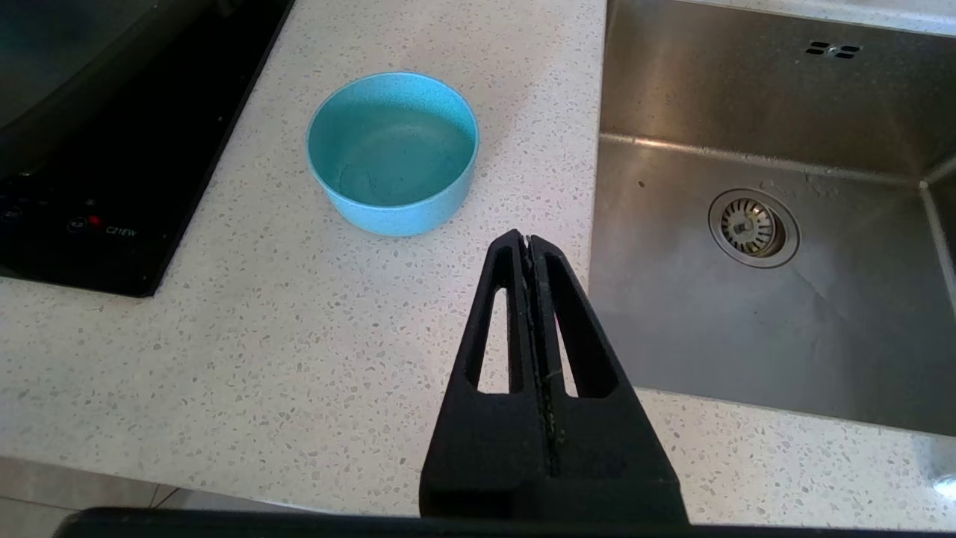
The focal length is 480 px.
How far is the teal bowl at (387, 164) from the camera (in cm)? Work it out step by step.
Physical size ~ 11.1 cm
Opposite edges: (374, 233), (405, 71)
Apparent size = sqrt((405 - 374)**2 + (233 - 71)**2) = 165 px
Depth = focal length * physical size / apparent size = 480 * 11.1 / 165 = 32.3 cm
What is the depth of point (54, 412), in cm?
27.8
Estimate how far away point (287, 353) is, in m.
0.29
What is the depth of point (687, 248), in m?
0.47
